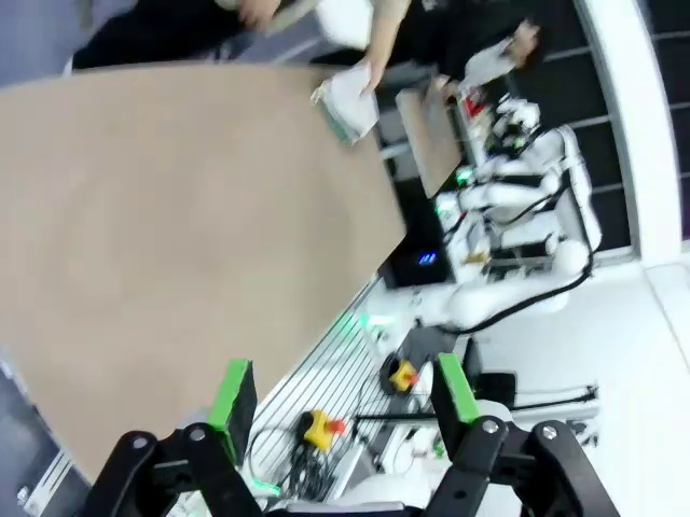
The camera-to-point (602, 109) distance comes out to 3.7 metres.
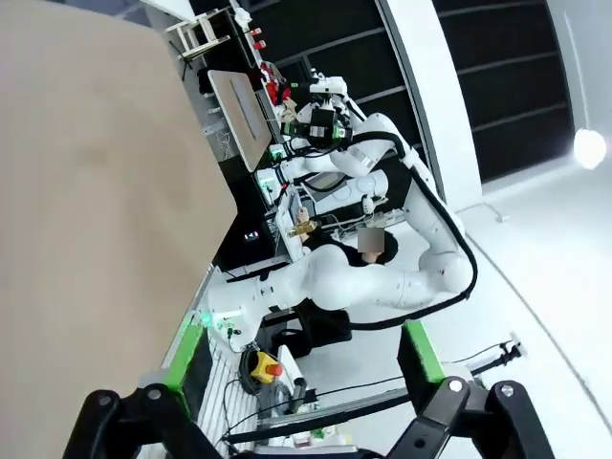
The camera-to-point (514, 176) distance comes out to 4.7 metres.
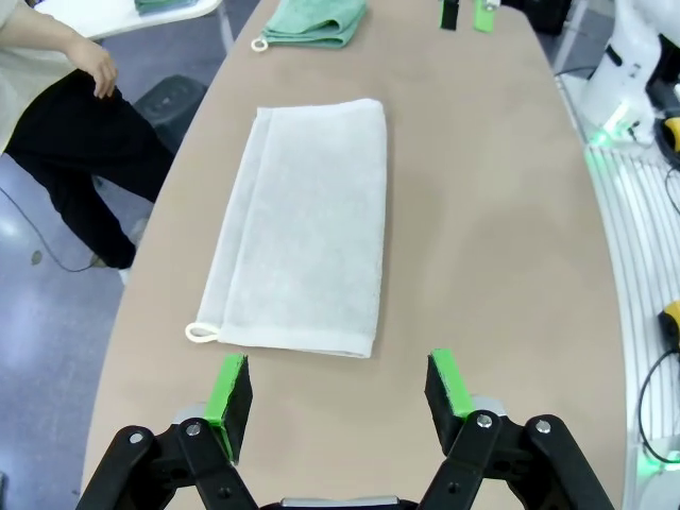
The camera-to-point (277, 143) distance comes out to 0.5 metres.
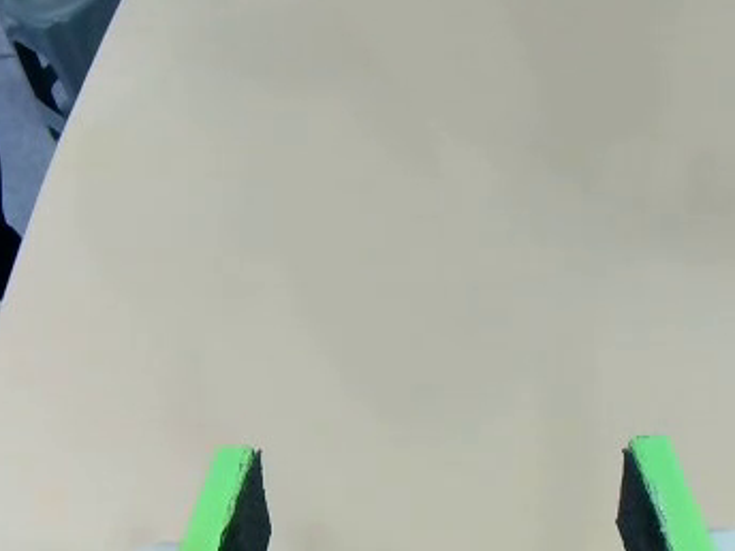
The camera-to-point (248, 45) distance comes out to 0.5 metres.
